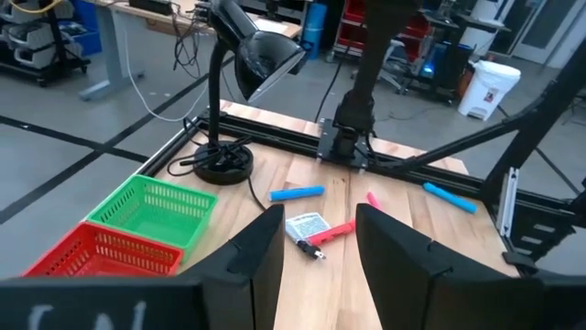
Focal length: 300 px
How far apart, point to point, are the point at [331, 236] and the point at [24, 126]? (Unit: inches) Leave out the unit.
94.9
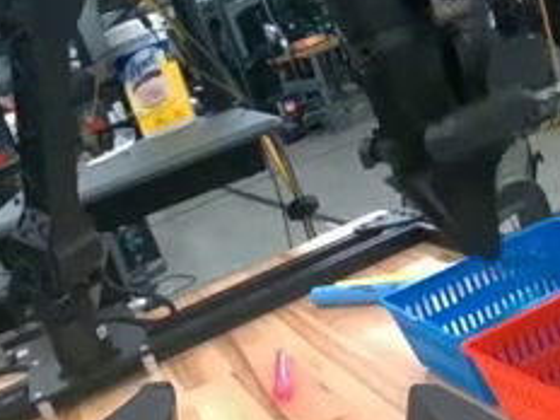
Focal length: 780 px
How far apart, point to point, are the point at [121, 6] and the point at [56, 51]? (Unit: inches) Leave out the unit.
34.6
